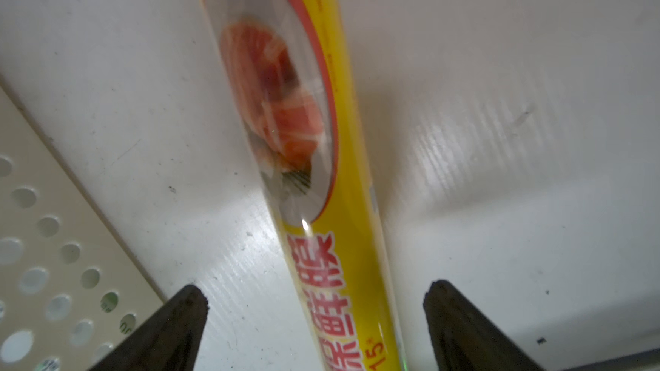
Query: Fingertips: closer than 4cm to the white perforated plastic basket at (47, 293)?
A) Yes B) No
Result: B)
